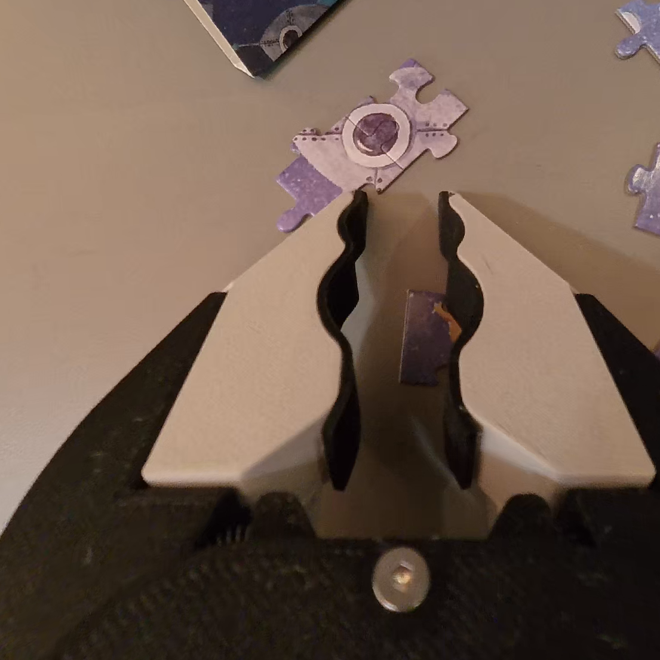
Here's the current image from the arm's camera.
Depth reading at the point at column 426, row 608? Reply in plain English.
That's 2.1 in.
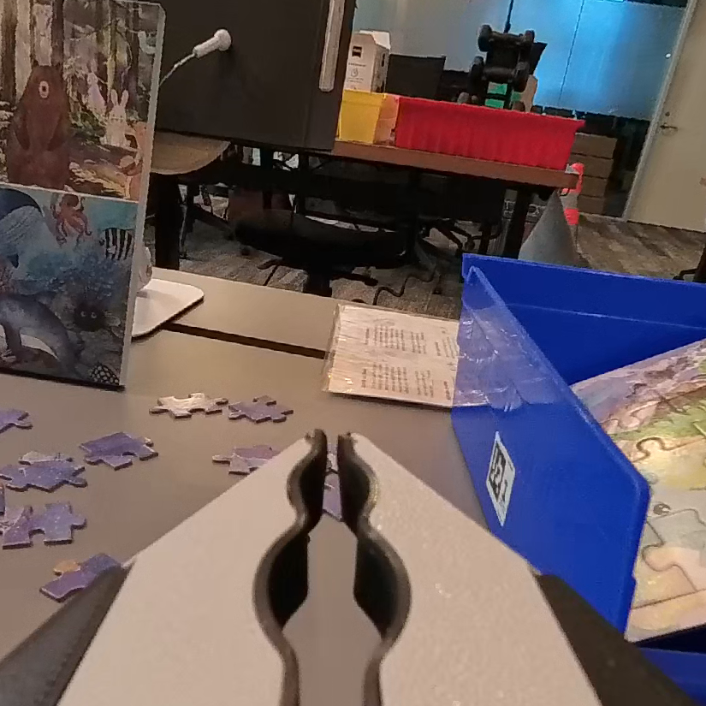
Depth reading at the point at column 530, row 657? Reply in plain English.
That's 3.0 in.
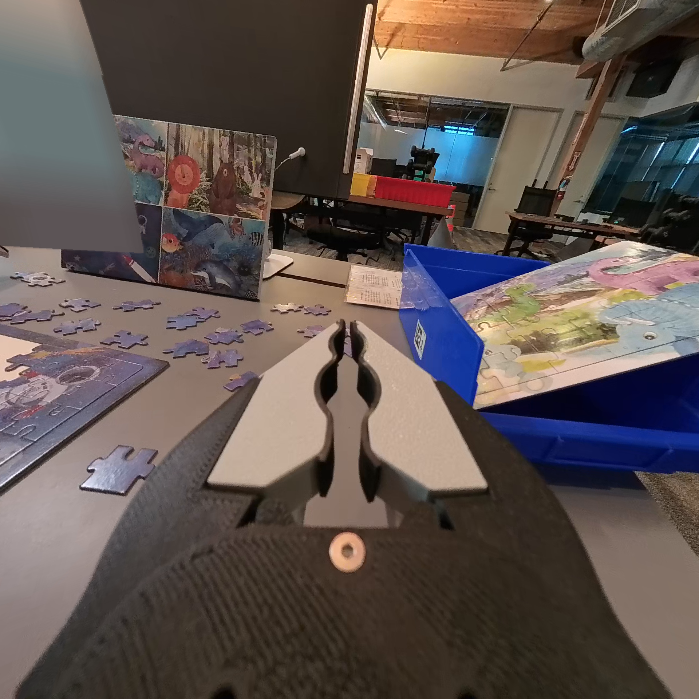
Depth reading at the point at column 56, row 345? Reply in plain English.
That's 11.3 in.
